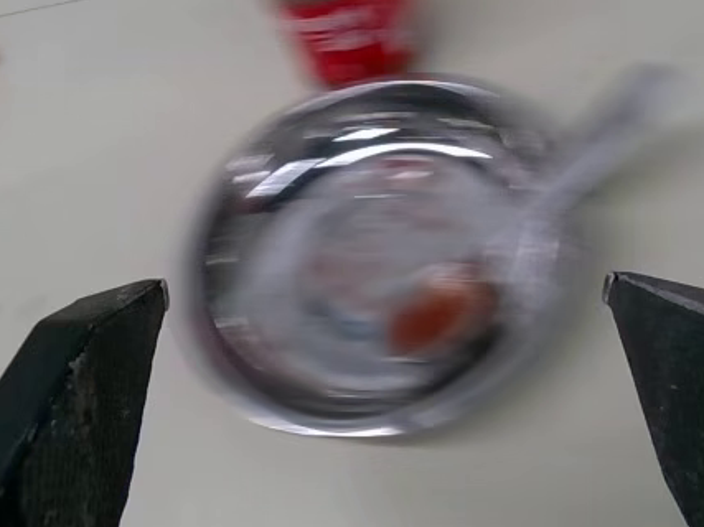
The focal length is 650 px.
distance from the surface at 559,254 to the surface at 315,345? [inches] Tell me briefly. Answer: Measured point to point, the surface at 559,254 and the surface at 315,345 are 3.5 in apart.
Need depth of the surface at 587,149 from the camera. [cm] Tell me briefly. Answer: The distance from the camera to the surface at 587,149 is 21.7 cm.
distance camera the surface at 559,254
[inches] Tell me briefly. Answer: Relative to the camera, the surface at 559,254 sits at a depth of 8.4 in.
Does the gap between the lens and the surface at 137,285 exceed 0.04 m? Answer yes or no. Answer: yes
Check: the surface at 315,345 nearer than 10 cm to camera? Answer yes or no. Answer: no
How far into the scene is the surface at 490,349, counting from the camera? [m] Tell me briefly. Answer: In this image, the depth of the surface at 490,349 is roughly 0.203 m.
